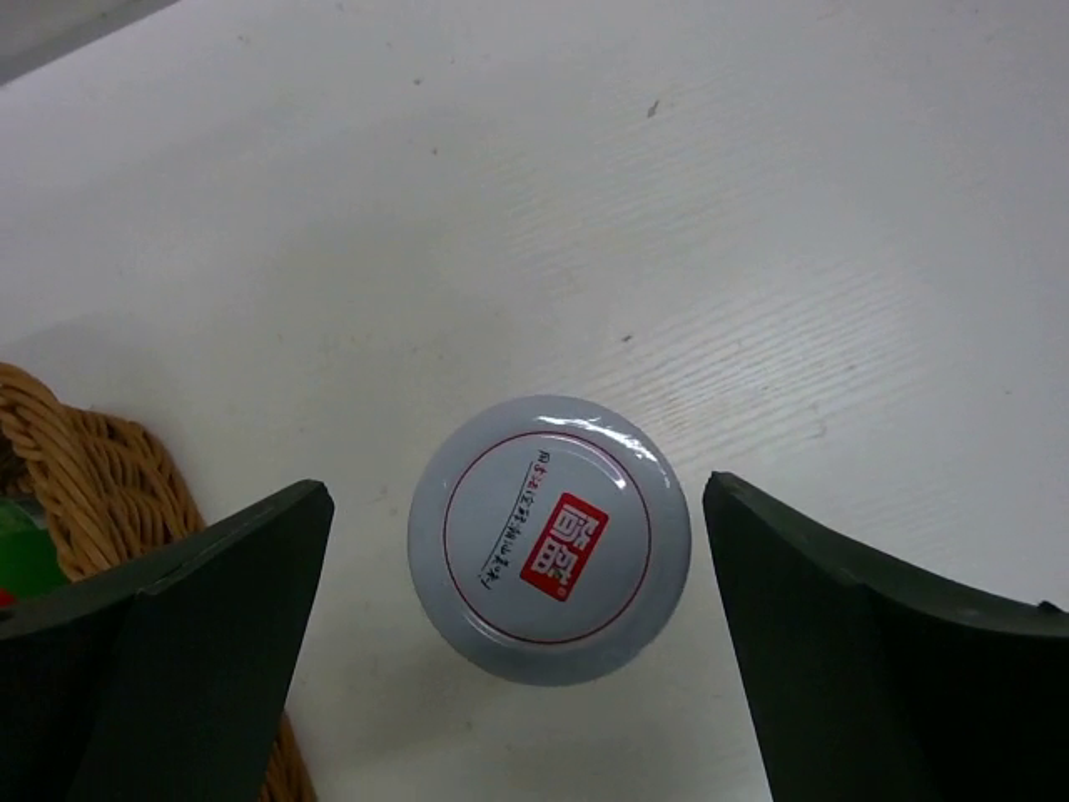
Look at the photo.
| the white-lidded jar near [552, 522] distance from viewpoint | 14.0 cm |
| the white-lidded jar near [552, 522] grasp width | 6.1 cm |
